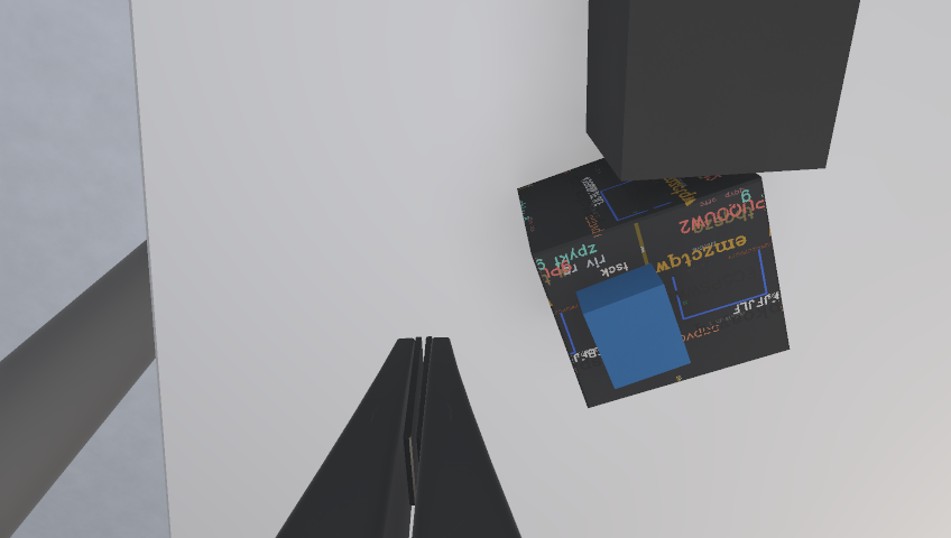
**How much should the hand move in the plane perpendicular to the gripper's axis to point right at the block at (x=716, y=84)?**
right: 0.077m, up: 0.050m

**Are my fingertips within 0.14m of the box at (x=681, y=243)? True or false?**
true

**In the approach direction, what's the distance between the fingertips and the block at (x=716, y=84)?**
0.057m

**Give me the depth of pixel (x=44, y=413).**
0.430m

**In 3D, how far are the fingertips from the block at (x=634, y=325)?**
0.072m

